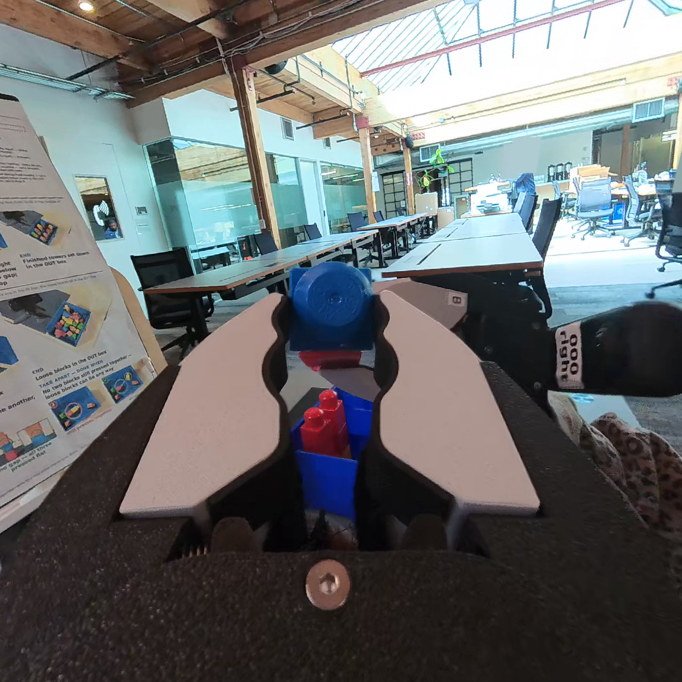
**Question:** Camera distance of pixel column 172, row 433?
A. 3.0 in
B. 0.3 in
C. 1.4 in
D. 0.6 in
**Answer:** A

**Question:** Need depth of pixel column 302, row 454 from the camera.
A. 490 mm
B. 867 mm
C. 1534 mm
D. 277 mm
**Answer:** A

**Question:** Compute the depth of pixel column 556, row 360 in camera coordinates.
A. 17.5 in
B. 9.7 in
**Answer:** B

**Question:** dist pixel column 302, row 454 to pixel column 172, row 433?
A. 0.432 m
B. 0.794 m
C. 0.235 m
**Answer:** A

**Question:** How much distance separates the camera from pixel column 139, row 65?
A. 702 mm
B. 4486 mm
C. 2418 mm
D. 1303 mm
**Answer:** B

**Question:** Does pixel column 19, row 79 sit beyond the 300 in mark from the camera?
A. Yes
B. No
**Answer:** B

